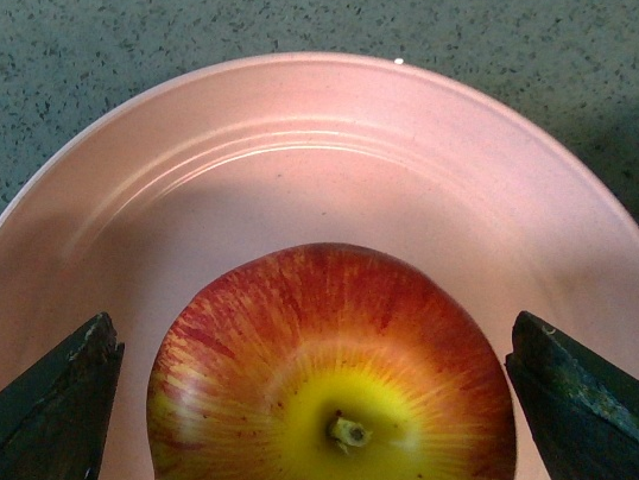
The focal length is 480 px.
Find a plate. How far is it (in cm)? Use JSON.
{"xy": [276, 88], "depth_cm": 15.2}
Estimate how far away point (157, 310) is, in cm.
14.9
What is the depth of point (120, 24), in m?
0.184
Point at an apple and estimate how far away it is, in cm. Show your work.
Position in the image: (331, 378)
Opposite edges: (152, 370), (500, 370)
Span in pixels = 500 - 152 = 348 px
True span ≈ 6.5 cm
Distance from the camera = focal length · true span / span in pixels = 480 · 6.5 / 348 = 9.0 cm
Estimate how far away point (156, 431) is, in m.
0.086
